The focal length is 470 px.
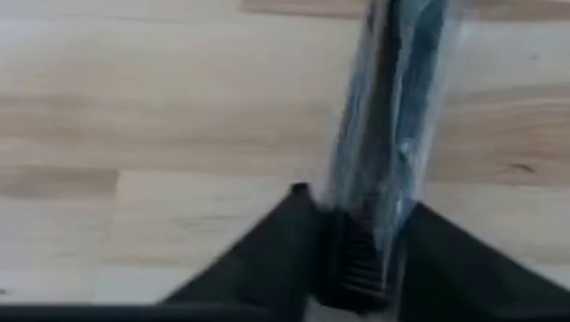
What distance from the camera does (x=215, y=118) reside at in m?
0.10

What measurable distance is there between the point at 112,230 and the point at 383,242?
0.176 feet

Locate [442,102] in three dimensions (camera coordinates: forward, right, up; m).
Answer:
(0.100, 0.034, 0.013)

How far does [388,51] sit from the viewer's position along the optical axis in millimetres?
94

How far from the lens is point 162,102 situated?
0.11 metres

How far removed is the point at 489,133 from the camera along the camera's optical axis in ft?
0.32

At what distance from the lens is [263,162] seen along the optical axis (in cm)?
10.1

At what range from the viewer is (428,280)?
0.08 metres

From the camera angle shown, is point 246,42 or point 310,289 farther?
point 246,42

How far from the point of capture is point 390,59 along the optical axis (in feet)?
0.31

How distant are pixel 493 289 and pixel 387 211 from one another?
0.106 feet

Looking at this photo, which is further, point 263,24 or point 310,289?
point 263,24

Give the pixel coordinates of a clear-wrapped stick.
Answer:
[409, 37]

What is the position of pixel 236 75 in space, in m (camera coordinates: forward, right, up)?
(0.107, -0.011, 0.020)

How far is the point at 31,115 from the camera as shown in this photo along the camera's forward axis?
0.353ft

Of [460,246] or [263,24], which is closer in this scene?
[460,246]

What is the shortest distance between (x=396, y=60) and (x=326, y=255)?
0.134 feet
